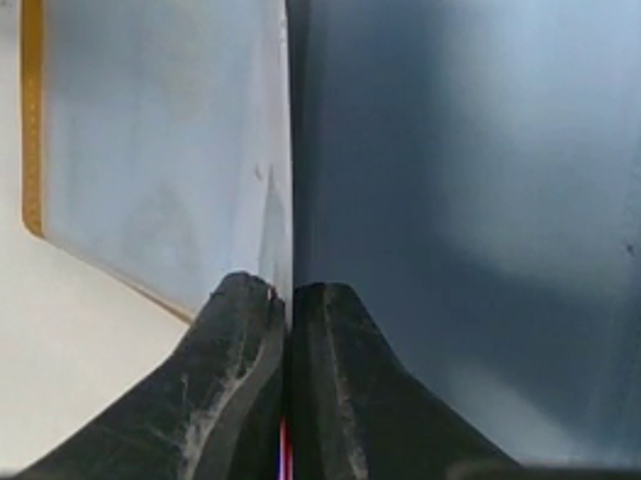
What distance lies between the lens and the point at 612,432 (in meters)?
0.147

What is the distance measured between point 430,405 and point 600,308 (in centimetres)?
5.2

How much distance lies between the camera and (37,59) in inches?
8.95

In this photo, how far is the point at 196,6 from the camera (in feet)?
0.618

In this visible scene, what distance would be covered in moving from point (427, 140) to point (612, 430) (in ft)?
0.157

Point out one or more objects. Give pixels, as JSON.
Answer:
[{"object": "credit card", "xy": [276, 123]}]

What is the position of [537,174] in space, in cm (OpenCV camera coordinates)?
(2.9, -0.9, 14.2)

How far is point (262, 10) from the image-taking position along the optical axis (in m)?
0.172

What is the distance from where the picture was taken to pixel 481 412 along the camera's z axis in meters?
0.161

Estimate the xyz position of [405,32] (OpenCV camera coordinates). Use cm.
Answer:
(1.2, -3.0, 15.0)

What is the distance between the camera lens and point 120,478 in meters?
0.079

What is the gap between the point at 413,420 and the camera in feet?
0.307

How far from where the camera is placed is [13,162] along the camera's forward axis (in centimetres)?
24.8
